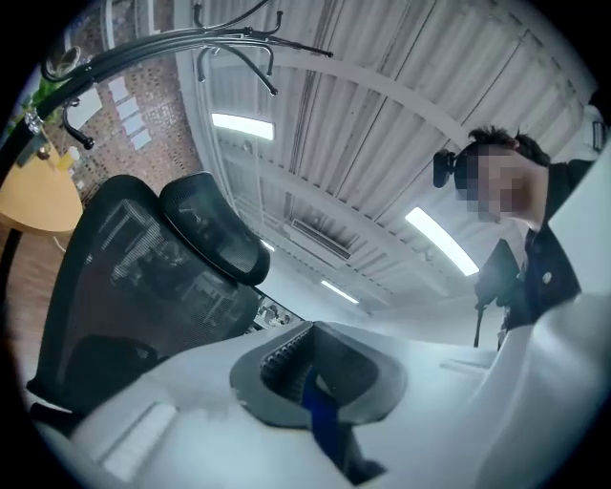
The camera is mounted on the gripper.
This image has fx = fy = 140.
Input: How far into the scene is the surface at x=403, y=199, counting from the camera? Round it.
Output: about 1.6m
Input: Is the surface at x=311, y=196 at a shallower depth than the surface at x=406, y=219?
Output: no
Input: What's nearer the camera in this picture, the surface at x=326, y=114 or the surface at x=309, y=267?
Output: the surface at x=326, y=114
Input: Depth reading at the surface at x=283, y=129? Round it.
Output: about 1.7m
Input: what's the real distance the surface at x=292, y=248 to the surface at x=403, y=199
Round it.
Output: about 2.8m
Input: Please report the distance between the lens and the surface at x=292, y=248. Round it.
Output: about 3.8m
